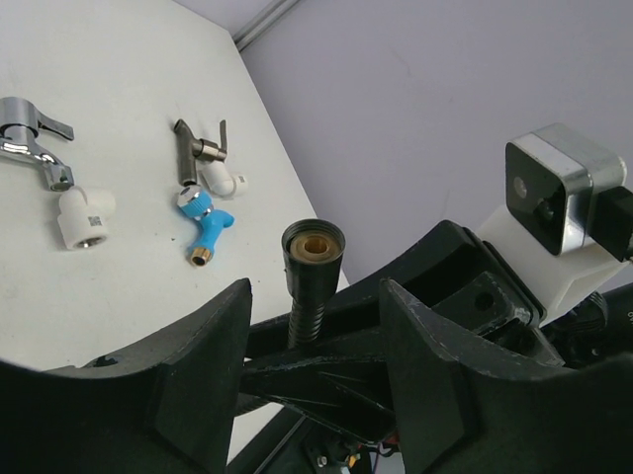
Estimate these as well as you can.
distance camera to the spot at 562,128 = 16.4 centimetres.
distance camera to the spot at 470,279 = 18.0 centimetres.
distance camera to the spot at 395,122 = 78.5 centimetres.
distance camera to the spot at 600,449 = 3.9 centimetres.
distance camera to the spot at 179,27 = 68.5 centimetres.
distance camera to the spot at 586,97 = 64.5 centimetres.
